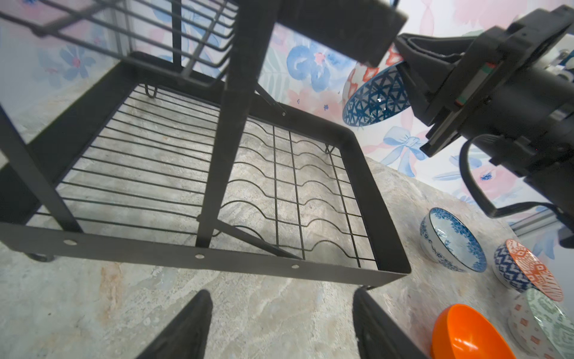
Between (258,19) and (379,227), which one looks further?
(379,227)

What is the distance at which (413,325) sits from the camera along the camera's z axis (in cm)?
29.4

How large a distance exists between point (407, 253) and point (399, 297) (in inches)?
3.72

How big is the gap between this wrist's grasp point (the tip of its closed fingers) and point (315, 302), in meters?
0.193

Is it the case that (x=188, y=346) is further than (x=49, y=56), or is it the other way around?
(x=49, y=56)

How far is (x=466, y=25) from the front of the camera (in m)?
0.357

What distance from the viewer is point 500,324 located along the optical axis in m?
0.363

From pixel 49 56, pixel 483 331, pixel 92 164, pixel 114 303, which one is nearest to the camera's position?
pixel 114 303

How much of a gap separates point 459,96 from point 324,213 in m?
0.235

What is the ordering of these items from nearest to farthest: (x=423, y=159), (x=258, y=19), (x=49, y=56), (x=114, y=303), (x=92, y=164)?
(x=258, y=19) → (x=114, y=303) → (x=92, y=164) → (x=49, y=56) → (x=423, y=159)

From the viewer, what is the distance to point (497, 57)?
5.17 inches

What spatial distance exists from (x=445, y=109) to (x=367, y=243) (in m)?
0.239

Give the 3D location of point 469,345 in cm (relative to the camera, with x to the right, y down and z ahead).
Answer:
(26.7, 21.4, 28.5)

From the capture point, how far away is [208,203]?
133 millimetres

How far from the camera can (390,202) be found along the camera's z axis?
0.452 m

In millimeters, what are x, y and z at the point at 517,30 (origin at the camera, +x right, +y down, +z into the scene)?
(159, -98, 136)

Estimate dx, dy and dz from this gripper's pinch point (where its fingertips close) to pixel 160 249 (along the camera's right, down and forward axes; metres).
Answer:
(-0.106, 0.002, 0.081)

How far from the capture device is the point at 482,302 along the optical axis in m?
0.378

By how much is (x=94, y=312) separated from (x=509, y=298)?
697mm

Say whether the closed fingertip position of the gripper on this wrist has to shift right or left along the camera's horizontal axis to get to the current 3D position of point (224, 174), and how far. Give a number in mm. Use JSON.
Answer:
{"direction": "left", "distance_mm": 32}

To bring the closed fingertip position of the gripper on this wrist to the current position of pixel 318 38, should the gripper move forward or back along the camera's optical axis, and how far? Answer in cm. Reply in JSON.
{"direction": "back", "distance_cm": 2.3}

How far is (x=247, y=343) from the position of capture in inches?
8.17

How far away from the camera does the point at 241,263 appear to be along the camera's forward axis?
0.679ft

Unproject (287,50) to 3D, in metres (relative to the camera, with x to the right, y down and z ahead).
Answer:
(0.010, -0.258, 0.412)

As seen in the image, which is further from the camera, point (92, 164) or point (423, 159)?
point (423, 159)

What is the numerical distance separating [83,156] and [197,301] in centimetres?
28.2

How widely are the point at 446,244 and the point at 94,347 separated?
0.553 m
